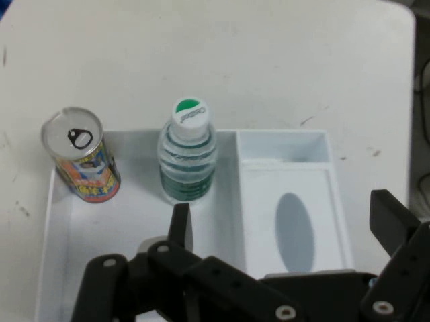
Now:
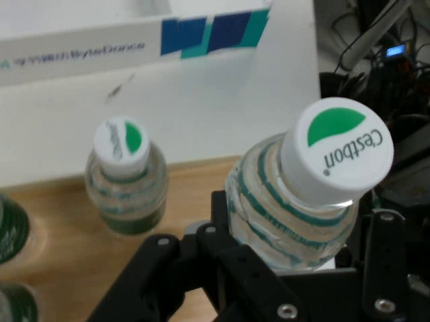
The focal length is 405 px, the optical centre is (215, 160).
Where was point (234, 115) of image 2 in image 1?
out of view
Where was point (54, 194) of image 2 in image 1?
out of view
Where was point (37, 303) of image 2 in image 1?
out of view
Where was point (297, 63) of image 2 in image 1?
out of view
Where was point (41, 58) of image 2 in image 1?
out of view
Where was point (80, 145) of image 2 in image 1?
out of view
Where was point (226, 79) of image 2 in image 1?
out of view
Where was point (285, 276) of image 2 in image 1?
on the gripper
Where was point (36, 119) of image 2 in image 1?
out of view
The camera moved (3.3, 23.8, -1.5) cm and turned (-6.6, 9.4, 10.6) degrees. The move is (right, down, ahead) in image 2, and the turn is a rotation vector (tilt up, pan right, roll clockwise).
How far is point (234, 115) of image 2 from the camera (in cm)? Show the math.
Same point in image 1: out of view, so can't triangulate
Depth by eye: about 48.9 cm
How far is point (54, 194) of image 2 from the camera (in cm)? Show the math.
Same point in image 1: out of view, so can't triangulate
Depth by eye: about 42.2 cm
